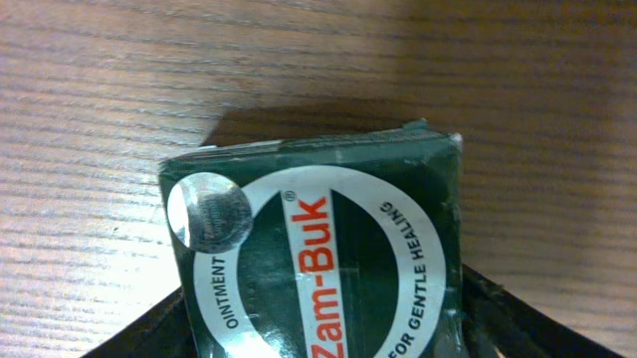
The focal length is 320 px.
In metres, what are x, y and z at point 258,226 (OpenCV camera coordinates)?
(-0.011, 0.010, 0.065)

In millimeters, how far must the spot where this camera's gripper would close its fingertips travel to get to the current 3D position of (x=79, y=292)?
72

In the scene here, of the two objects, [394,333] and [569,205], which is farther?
[569,205]

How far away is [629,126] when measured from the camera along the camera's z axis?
85 mm

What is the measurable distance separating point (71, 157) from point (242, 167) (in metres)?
0.059

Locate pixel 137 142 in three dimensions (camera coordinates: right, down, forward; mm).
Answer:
(-48, -9, 87)

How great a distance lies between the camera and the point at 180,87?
0.084 meters

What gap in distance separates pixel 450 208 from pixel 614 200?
6.3cm

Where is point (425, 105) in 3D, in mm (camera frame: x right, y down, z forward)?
(29, -19, 85)

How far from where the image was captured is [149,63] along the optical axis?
0.082 meters

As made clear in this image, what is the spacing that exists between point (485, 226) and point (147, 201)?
0.316ft

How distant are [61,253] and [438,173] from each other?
0.350ft

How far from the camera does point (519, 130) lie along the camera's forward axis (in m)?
0.086

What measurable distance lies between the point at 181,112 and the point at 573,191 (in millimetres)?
110

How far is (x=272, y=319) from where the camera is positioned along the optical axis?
2.70 inches

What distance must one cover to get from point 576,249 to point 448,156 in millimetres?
65

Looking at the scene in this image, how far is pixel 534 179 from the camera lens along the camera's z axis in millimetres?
89

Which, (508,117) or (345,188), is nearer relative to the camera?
(345,188)

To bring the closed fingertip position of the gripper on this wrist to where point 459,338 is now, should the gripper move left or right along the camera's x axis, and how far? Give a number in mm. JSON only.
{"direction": "right", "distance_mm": 32}

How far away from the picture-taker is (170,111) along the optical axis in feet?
0.279

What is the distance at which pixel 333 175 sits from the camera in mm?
62

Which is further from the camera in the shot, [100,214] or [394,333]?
[100,214]

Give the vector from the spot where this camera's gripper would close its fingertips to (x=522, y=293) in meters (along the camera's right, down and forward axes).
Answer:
(0.063, 0.001, 0.002)

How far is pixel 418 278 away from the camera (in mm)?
67
